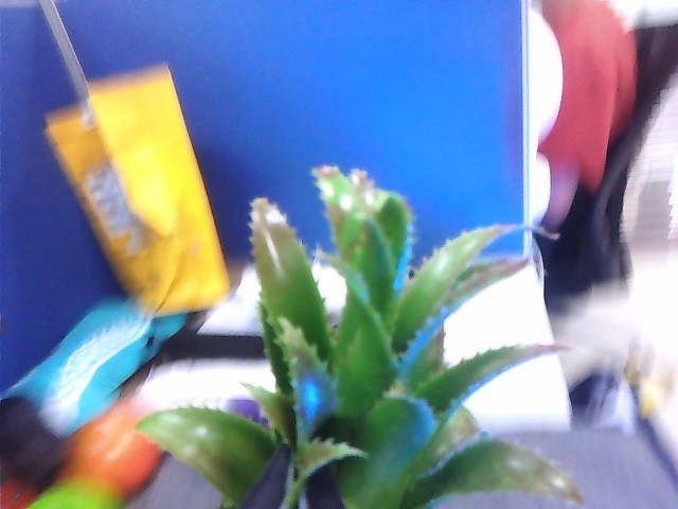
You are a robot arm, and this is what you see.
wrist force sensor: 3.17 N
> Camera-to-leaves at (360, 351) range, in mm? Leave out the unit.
98
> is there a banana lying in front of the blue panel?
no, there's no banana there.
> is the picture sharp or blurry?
it's pretty blurry, especially in the background.
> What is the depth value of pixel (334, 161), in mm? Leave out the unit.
656
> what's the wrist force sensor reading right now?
the wrist force sensor reads 3.17 N.
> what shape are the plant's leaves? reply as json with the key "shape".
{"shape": "long and pointed"}
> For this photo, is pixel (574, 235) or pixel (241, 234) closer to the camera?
pixel (241, 234)
